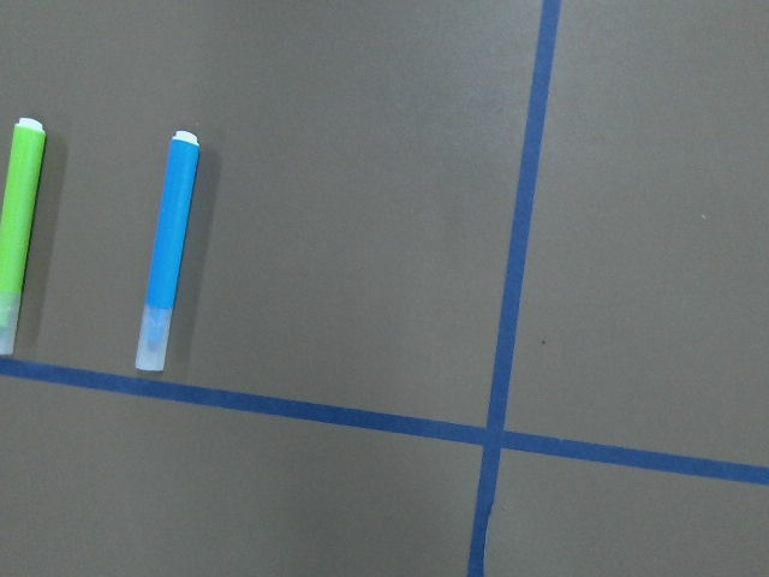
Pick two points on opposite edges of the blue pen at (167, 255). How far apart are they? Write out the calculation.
Real span ≈ 13.6 cm
Opposite edges: (149, 371), (187, 132)
Apparent span = √((187 − 149)² + (371 − 132)²) = 242 px
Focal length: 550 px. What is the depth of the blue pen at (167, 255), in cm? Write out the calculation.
Depth = focal length × real span ÷ apparent span = 550 × 13.6 ÷ 242 = 30.9 cm
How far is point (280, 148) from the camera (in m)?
0.321
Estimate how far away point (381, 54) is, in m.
0.321
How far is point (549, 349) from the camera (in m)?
0.315
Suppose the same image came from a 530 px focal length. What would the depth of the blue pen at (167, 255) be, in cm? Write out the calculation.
Depth = focal length × real span ÷ apparent span = 530 × 13.6 ÷ 242 = 29.8 cm
